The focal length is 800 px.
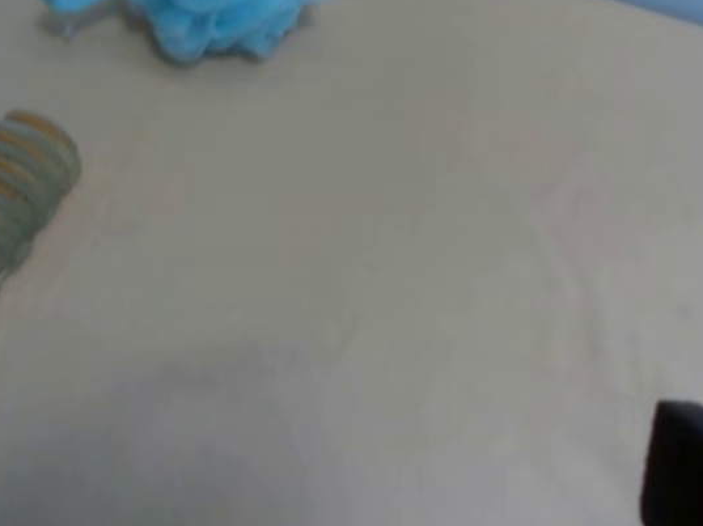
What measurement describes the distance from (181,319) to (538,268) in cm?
19.9

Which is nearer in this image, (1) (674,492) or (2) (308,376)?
(1) (674,492)

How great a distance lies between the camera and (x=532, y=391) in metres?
0.406

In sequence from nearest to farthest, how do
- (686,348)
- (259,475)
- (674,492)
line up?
(674,492) → (259,475) → (686,348)

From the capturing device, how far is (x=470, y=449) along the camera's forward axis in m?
0.386

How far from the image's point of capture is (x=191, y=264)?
445 mm

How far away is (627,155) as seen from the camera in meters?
0.508

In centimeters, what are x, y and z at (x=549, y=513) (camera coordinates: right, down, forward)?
(9.2, 11.6, 36.9)

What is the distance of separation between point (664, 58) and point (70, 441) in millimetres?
456

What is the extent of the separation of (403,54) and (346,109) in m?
0.068

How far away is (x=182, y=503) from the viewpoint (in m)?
0.366

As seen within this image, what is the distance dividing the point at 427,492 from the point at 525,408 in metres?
0.068

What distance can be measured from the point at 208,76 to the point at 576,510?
1.150 ft

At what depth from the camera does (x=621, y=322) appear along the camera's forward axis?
0.433m

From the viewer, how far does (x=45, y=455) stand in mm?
377

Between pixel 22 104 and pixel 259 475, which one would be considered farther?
pixel 22 104

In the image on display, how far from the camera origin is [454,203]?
480 millimetres

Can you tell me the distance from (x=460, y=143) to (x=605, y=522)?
0.810 feet

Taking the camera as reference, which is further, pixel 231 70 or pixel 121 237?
pixel 231 70

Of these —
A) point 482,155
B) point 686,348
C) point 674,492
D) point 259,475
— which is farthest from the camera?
point 482,155

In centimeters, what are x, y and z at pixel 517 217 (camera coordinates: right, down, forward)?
(9.8, -2.7, 47.4)

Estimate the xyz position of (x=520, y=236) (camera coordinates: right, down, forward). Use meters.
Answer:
(0.098, -0.016, 0.466)

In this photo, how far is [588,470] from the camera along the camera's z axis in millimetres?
382
